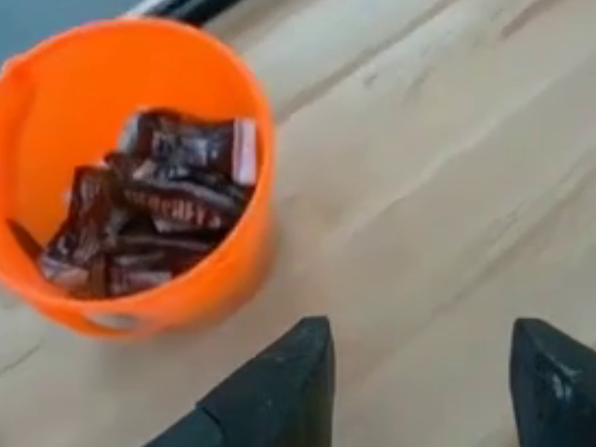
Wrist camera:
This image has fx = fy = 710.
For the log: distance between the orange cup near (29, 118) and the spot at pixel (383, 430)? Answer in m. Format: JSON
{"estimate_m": 0.245}
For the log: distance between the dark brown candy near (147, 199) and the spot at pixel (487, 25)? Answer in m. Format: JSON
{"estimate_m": 0.254}
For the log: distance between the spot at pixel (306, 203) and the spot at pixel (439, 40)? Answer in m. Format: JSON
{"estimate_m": 0.143}
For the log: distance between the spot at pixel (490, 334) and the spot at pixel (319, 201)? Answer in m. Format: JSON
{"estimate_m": 0.128}
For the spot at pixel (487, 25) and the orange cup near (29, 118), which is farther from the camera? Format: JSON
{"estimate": "spot at pixel (487, 25)"}
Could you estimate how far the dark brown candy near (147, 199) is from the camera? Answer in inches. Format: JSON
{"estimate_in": 14.1}
